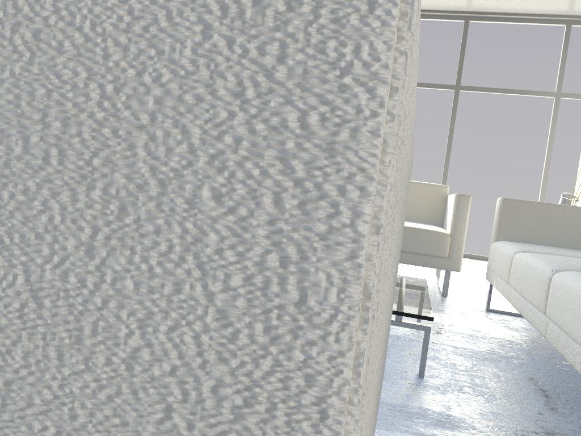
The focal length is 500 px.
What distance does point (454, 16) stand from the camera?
5.19 metres

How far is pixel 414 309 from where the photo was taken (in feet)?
4.98

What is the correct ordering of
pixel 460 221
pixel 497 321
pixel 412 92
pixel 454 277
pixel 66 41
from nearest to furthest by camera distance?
pixel 66 41, pixel 412 92, pixel 497 321, pixel 460 221, pixel 454 277

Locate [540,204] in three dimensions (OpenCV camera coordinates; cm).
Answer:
(125, -7, 252)

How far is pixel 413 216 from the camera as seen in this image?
3.45 m

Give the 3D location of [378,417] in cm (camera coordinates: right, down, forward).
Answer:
(20, 47, 118)

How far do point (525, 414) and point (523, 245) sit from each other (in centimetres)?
108

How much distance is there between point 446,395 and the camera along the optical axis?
4.49ft

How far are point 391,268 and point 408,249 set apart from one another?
2.63 m

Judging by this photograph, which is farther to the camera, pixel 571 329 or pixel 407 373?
pixel 407 373

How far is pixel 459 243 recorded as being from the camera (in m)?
2.82

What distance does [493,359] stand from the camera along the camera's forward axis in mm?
1755

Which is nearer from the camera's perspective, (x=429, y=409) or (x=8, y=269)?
(x=8, y=269)

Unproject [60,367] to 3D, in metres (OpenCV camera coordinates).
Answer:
(-0.08, 0.05, 0.18)

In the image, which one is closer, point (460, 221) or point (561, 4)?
point (460, 221)

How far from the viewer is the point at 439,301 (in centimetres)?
269

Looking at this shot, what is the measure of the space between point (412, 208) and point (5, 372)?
134 inches

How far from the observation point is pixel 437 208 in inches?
134

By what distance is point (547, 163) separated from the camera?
503cm

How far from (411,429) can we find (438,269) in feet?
8.48

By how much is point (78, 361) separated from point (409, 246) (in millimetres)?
2798

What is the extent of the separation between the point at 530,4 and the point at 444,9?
0.80 m

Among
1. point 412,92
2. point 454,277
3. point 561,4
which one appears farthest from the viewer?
point 561,4
